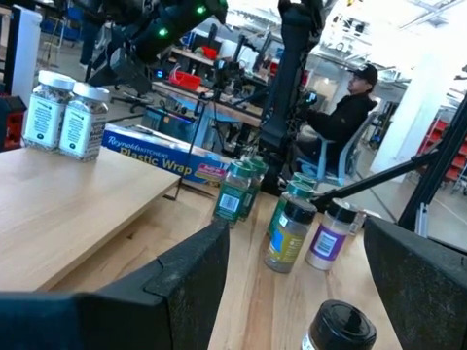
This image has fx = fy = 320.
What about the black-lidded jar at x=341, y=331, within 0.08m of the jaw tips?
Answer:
No
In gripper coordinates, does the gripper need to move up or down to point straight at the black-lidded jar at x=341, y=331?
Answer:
Down
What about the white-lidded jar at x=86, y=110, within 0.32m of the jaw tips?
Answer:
No
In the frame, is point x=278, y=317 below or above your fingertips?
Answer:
Below
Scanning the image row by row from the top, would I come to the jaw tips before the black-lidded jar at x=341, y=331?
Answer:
Yes
